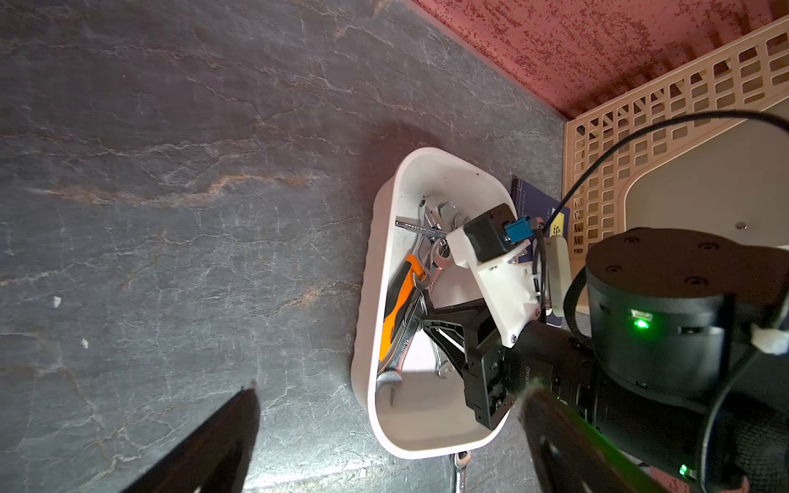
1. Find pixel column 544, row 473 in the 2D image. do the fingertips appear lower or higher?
higher
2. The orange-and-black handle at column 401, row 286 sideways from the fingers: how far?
0.011 m right
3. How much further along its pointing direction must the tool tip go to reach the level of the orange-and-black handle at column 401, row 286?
about 0.175 m
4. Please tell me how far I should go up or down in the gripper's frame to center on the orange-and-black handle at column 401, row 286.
0.077 m down
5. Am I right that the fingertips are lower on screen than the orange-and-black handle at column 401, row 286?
yes
